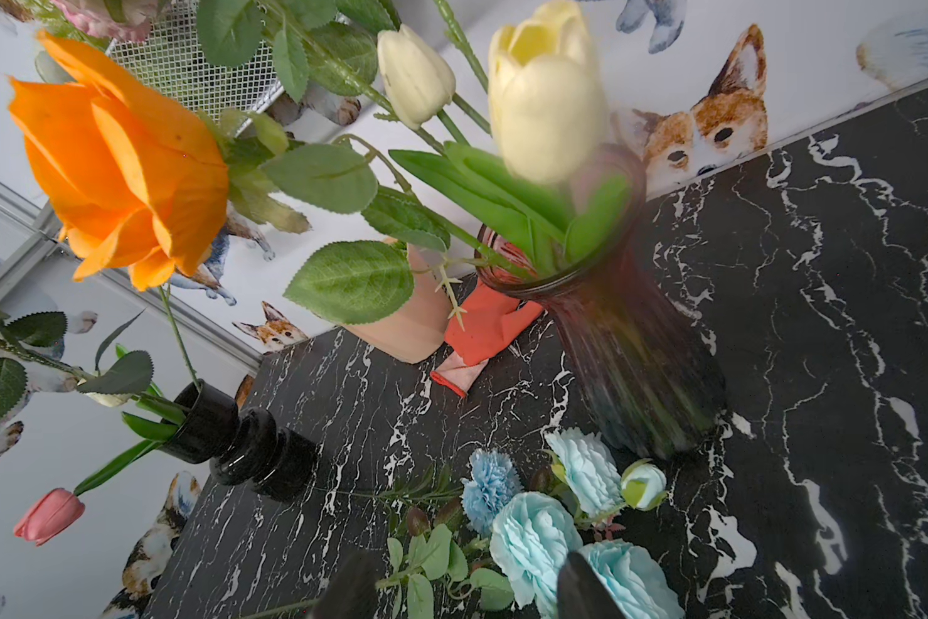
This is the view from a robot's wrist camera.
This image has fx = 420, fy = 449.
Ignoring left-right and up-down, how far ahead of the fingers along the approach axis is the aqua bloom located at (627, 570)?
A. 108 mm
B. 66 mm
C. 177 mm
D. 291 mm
A.
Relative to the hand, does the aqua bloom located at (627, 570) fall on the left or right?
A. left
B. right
B.
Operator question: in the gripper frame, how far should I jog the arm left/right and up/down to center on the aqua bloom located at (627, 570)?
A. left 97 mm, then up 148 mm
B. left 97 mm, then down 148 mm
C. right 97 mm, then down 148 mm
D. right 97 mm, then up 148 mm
C.
